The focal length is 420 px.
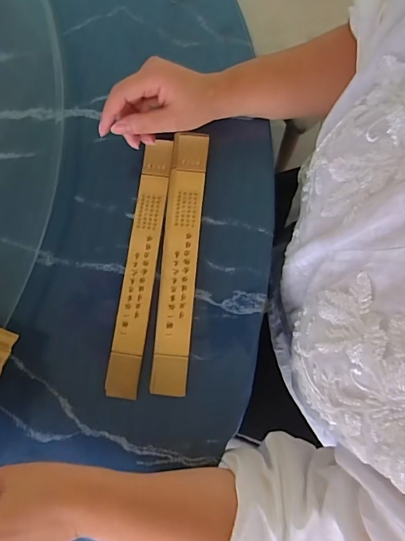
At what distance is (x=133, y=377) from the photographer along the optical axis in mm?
419

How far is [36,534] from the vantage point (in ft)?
1.032

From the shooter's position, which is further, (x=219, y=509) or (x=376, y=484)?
(x=219, y=509)

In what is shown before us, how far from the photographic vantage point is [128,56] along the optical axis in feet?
1.566

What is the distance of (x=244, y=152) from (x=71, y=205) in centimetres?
19.6

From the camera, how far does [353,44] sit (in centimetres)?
41.7

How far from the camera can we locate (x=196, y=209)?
43.1 centimetres

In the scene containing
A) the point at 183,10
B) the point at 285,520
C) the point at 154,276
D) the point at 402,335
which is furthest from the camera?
the point at 183,10

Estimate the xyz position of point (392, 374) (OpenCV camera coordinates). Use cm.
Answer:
(11.6, 6.3, 25.5)

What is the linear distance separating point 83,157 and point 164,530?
1.206ft

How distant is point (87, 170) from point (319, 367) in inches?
12.34

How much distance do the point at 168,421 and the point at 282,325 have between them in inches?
8.81

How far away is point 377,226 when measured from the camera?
283mm

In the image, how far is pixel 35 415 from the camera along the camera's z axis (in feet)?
1.412

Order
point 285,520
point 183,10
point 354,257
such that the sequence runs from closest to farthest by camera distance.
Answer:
point 354,257, point 285,520, point 183,10

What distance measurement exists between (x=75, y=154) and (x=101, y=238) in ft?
0.327

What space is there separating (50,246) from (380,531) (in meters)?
0.378

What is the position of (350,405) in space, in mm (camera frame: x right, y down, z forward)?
(102, 92, 288)

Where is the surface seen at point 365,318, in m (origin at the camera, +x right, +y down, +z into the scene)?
(0.114, 0.033, 0.291)

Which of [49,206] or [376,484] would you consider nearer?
[376,484]

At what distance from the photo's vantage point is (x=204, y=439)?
41.2 centimetres

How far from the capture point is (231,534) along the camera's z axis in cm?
33.8

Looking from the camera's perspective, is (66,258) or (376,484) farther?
(66,258)
